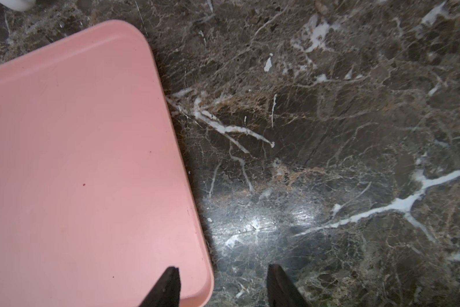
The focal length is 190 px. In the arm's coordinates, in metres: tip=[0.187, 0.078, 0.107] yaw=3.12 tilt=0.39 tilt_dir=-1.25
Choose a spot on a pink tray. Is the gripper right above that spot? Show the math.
Pink tray: pixel (73, 219)
Going straight down, the gripper lands at: (236, 207)
Error right in the image ≈ -0.176 m
Error up in the image ≈ -0.016 m
Image right, in the arm's axes = (cos(yaw), sin(yaw)) = (cos(3.12), sin(3.12)) = (-1.000, 0.022)
Image up, in the arm's axes = (-sin(yaw), cos(yaw)) = (-0.022, -1.000)
Move = error right × image right + error up × image up = -0.176 × (-1.000, 0.022) + (-0.016) × (-0.022, -1.000) = (0.176, 0.012) m
Target = tip + move = (0.187, 0.078) + (0.176, 0.012) = (0.363, 0.090) m
Length of the move = √(0.176² + 0.012²) = 0.176 m
Lined up (within 0.02 m)? 0.176 ≥ 0.02, so no
